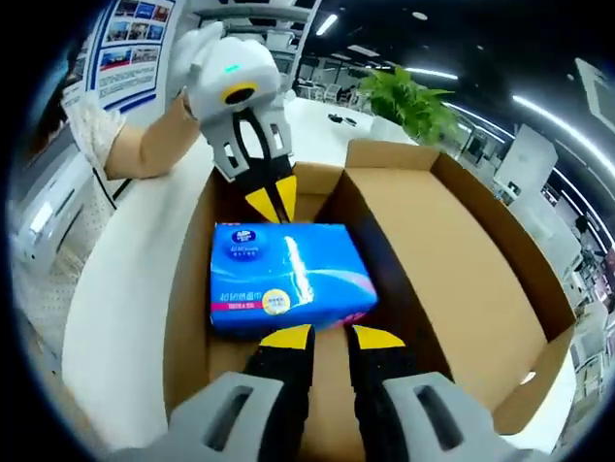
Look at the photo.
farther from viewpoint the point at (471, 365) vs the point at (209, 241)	point at (209, 241)
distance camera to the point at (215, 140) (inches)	6.4
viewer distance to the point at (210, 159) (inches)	14.6
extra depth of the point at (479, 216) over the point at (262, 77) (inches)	2.7
